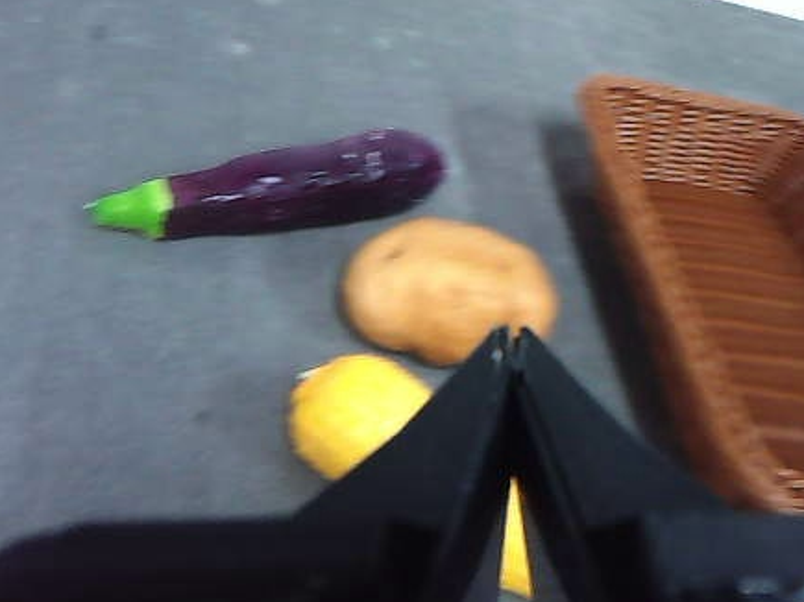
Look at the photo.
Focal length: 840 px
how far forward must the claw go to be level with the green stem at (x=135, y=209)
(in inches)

8.7 in

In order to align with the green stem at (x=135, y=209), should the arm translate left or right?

left

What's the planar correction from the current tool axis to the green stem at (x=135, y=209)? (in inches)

6.4 in to the left, 2.5 in down

